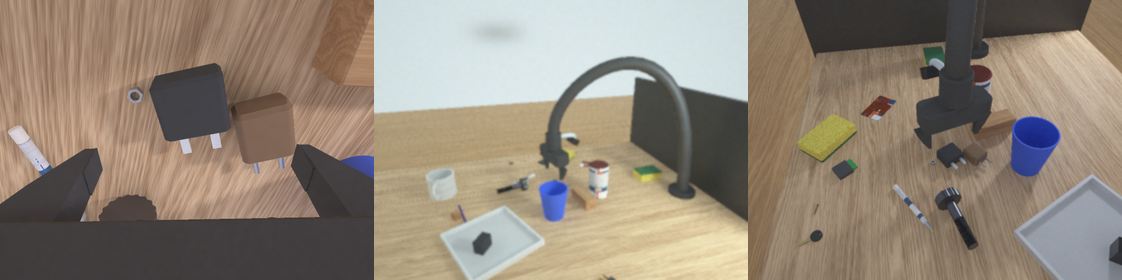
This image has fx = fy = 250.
Operator: 400 millimeters — is the pen near x=33, y=153 closer than that to the camera? Reply YES or NO.
Robot: YES.
Operator: 300 millimeters — is the spot at pixel x=251, y=79 closer than that to the camera? Reply YES or NO.
Robot: YES.
Operator: 80 millimeters — is the charger near x=191, y=104 closer than that to the camera? Reply YES or NO.
Robot: NO.
Operator: 80 millimeters — is the nut near x=132, y=98 closer than that to the camera? Reply YES or NO.
Robot: NO.
Operator: 400 millimeters — is the spot at pixel x=161, y=124 closer than that to the camera? Reply YES or NO.
Robot: YES.
Operator: 70 millimeters — is the spot at pixel x=22, y=53 closer than that to the camera? Reply YES or NO.
Robot: NO.
Operator: Work out whether the spot at pixel x=155, y=85 or the spot at pixel x=179, y=218 is the more distant one.
Robot: spot at pixel x=179, y=218
Operator: Is the spot at pixel x=331, y=57 more distant from the camera than 80 millimeters? Reply YES or NO.
Robot: YES.
